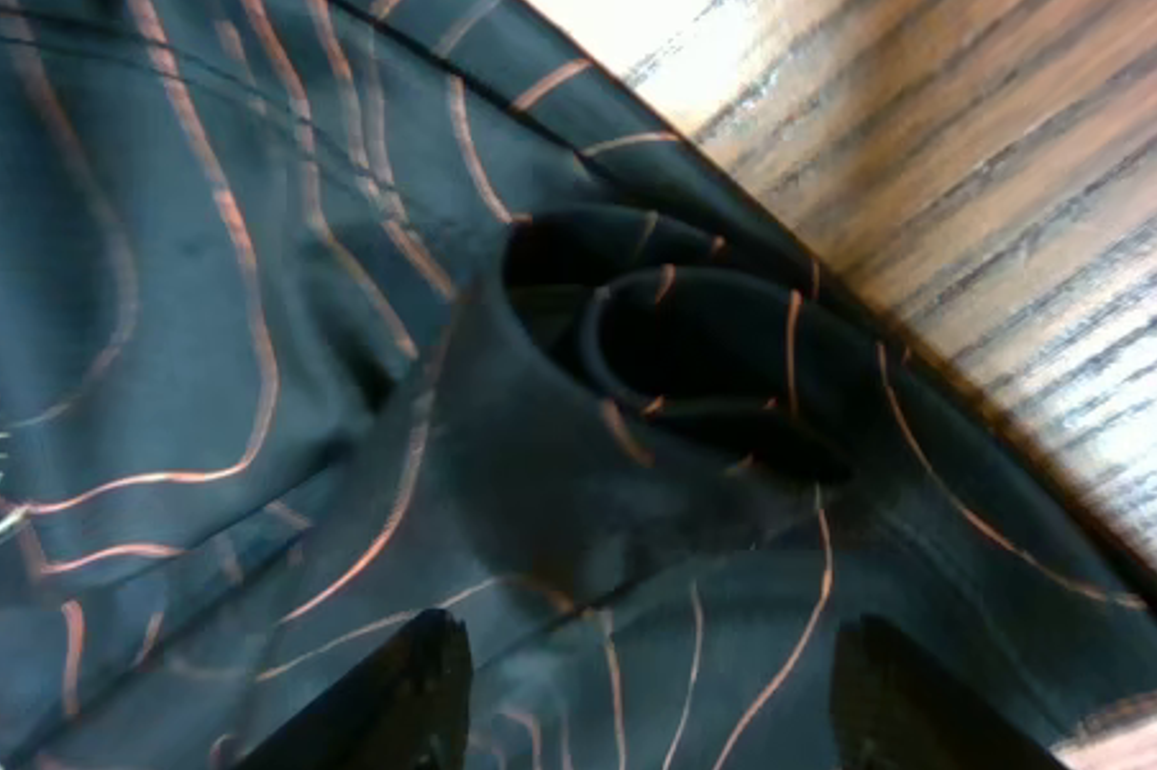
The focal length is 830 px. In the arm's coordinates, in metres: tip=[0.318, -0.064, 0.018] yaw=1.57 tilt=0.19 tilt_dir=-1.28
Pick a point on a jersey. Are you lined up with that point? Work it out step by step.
Jersey: at (682, 369)
Spot straight below the gripper: (677, 529)
Error right in the picture ≈ 0.000 m
Error up in the picture ≈ 0.024 m
Picture right, in the arm's axes = (cos(yaw), sin(yaw)) = (cos(1.57), sin(1.57)) = (0.001, 1.000)
Picture up, in the arm's axes = (-sin(yaw), cos(yaw)) = (-1.000, 0.001)
Move = error right × picture right + error up × picture up = 0.000 × (0.001, 1.000) + 0.024 × (-1.000, 0.001) = (-0.024, 0.000) m
Target = tip + move = (0.318, -0.064) + (-0.024, 0.000) = (0.294, -0.064) m
Length of the move = √((-0.024)² + 0.000²) = 0.024 m
Lined up (within 0.02 m)? 0.024 ≥ 0.02, so no
